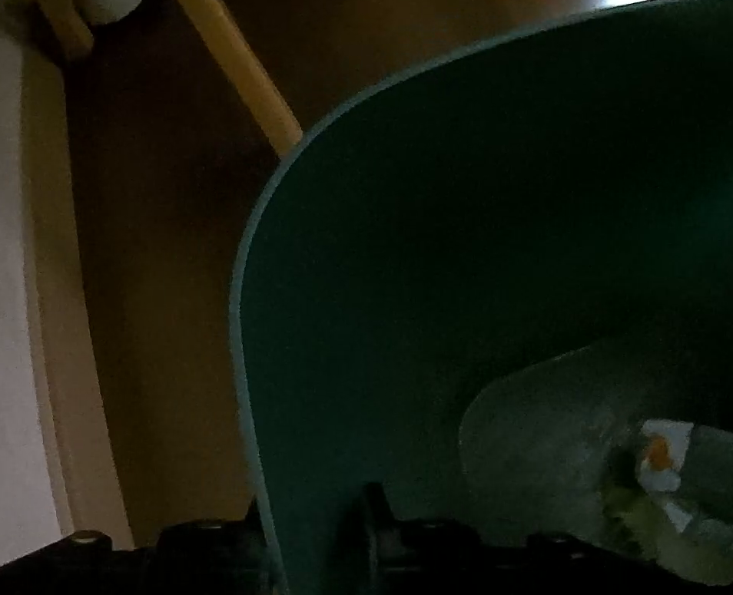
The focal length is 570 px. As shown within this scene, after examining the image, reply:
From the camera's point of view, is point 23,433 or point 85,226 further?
point 85,226

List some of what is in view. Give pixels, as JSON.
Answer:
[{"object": "bin", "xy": [325, 247]}]

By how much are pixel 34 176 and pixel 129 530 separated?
1.182 feet

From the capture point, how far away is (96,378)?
1.556 feet

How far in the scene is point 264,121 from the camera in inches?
17.83

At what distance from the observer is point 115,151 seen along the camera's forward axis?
560 millimetres

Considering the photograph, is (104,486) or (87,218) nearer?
(104,486)

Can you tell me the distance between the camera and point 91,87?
61.2 cm

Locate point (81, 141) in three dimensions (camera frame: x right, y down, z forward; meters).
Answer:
(-0.318, -0.184, 0.583)

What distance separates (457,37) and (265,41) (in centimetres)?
19.7

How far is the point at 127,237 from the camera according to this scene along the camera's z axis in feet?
1.69

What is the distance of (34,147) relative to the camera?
52.7 centimetres

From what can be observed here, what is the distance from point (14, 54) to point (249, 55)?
0.36 meters

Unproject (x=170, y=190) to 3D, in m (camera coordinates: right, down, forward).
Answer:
(-0.183, -0.104, 0.519)

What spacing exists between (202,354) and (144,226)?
0.488 ft

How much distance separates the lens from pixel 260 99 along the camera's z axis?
1.439ft

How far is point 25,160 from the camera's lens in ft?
1.65
